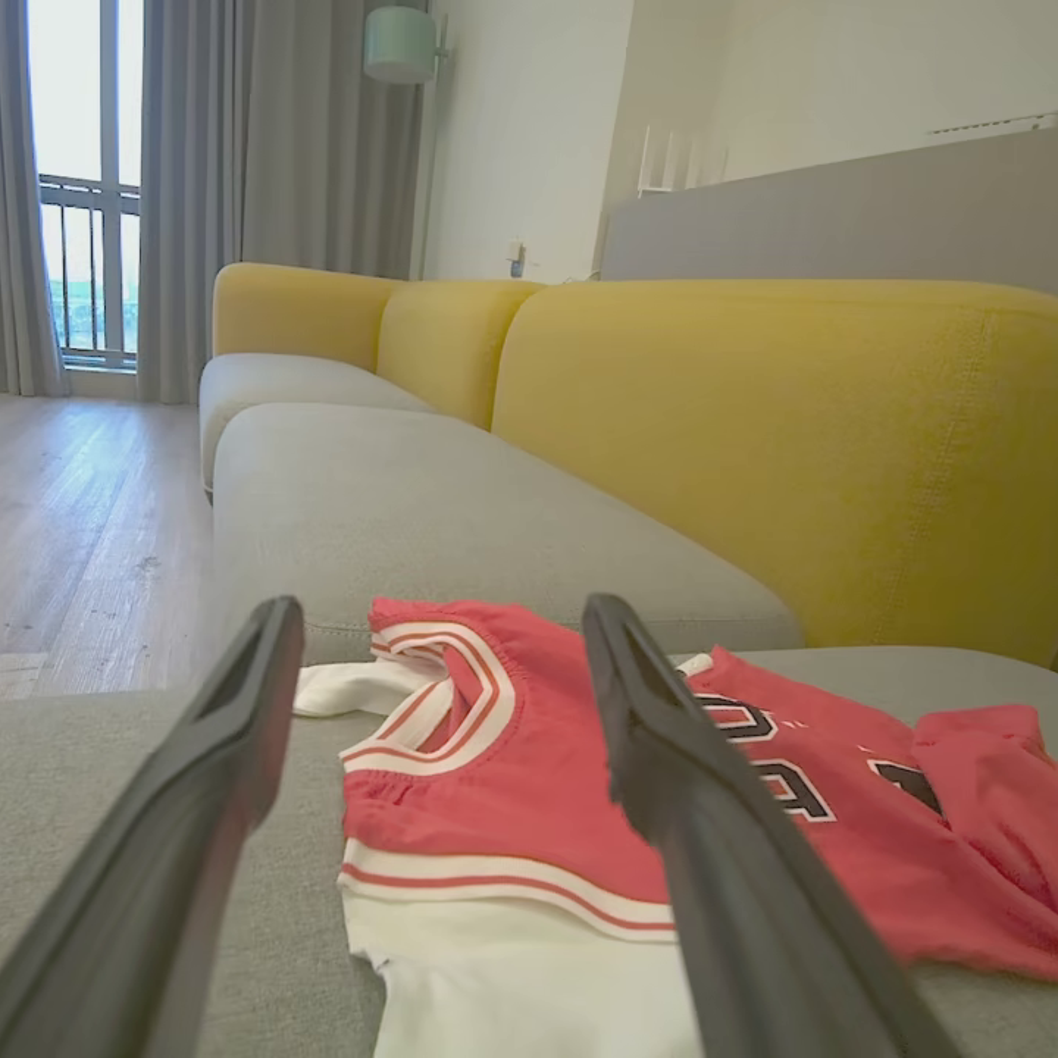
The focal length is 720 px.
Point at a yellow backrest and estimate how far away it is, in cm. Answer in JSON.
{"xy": [872, 431], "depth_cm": 71.8}
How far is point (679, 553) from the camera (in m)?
0.806
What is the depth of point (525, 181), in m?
2.234
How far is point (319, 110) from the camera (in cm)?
317.8
